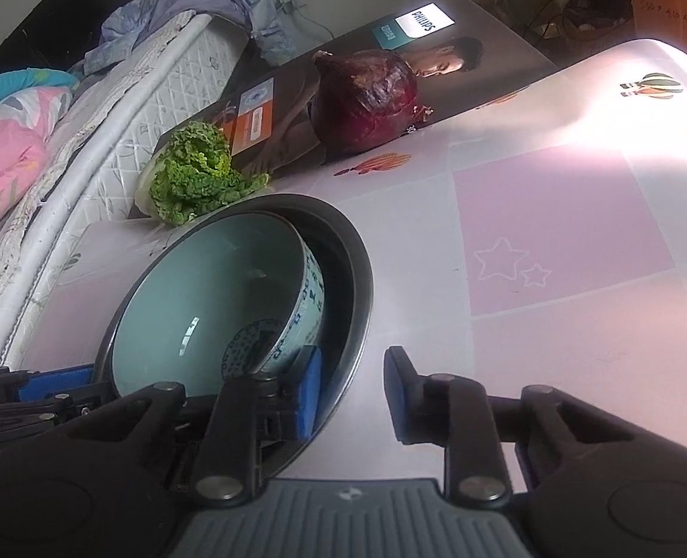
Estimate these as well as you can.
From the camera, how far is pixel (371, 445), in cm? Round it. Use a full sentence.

The image puts pixel (371, 445) at a depth of 18 centimeters.

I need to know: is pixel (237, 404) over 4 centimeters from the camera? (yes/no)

yes

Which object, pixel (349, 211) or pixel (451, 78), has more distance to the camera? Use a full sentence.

Comparing pixel (451, 78) and pixel (349, 211), the more distant object is pixel (451, 78).

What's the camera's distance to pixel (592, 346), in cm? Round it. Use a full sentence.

The depth of pixel (592, 346) is 16 centimeters.

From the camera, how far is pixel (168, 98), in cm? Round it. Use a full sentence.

In this image, the depth of pixel (168, 98) is roughly 90 centimeters.

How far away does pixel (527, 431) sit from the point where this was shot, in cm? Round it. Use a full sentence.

The distance between the lens and pixel (527, 431) is 8 centimeters.

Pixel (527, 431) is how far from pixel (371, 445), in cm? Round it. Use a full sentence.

The distance from pixel (371, 445) to pixel (527, 431) is 11 centimeters.

